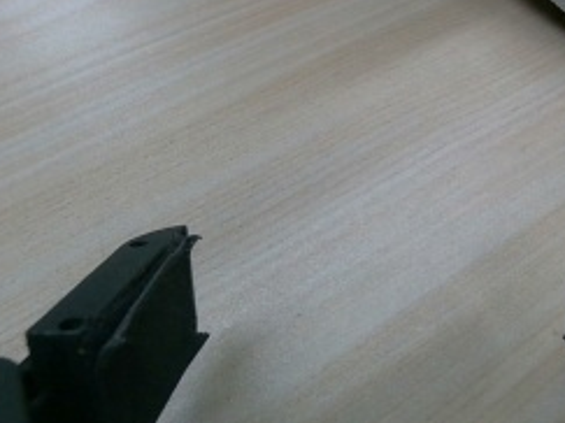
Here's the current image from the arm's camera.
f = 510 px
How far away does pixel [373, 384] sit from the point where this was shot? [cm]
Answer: About 10.8 cm.
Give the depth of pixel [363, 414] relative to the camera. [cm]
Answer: About 10.6 cm.
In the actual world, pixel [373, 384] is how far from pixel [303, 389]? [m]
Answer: About 0.015 m.
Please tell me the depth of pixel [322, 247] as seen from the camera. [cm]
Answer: About 12.5 cm.
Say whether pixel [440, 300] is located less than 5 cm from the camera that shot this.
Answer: No.
